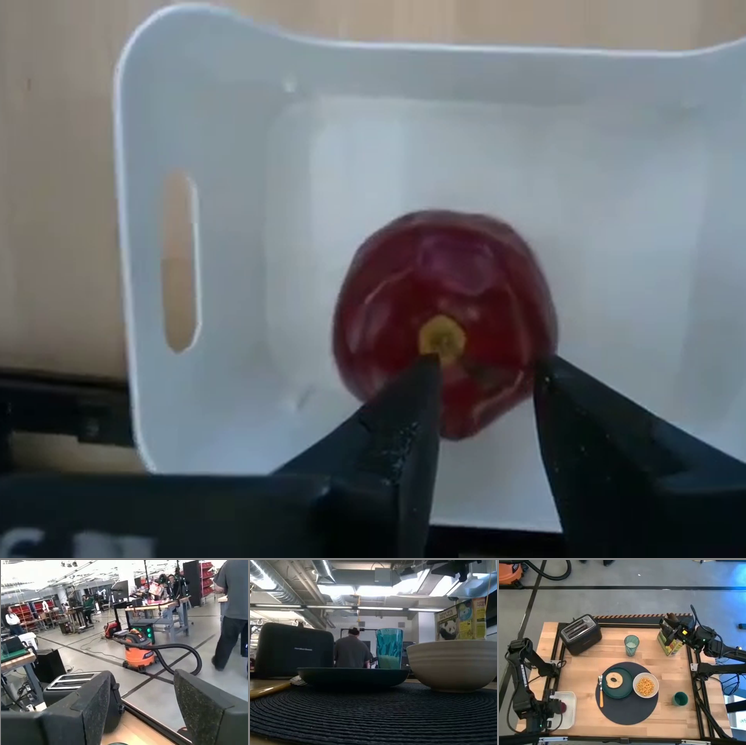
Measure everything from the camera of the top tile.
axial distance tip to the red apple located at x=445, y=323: 1.0 in
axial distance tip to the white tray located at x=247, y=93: 4.2 in
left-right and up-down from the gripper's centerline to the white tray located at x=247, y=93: 3.2 in to the left / 2.3 in up
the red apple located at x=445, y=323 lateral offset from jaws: 0.3 in to the left
